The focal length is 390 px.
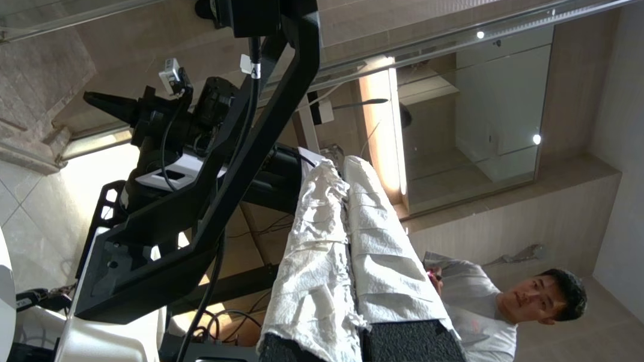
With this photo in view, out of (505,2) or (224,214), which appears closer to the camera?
(224,214)

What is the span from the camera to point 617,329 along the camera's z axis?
6.724 ft

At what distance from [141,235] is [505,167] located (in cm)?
209.9

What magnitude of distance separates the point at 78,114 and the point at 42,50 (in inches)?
10.65

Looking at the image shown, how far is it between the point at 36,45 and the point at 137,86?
32.7 centimetres

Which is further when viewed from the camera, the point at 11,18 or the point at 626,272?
the point at 626,272

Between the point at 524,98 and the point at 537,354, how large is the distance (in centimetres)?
132.3

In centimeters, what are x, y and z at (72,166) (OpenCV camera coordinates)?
(-84.2, -4.9, 128.5)

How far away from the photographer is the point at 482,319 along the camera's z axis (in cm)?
138.9

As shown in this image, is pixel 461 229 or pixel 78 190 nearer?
pixel 78 190

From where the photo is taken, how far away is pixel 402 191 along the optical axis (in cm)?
201.9

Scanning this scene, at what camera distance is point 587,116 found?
1.941 meters

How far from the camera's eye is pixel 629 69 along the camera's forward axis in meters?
1.735

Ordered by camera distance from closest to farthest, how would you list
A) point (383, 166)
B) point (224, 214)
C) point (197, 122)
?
point (224, 214) < point (197, 122) < point (383, 166)

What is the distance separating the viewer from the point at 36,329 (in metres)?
0.570

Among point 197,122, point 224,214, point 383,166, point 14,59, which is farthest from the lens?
point 383,166

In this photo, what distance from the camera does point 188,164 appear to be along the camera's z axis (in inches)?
23.41

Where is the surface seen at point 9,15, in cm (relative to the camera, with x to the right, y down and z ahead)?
(-49.5, -26.2, 60.6)

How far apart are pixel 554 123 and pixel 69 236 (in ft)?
6.849

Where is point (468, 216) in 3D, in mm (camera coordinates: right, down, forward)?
(722, 177, 1961)

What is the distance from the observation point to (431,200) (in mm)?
2079

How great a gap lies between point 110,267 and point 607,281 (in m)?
2.594

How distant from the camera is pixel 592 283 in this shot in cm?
228.7
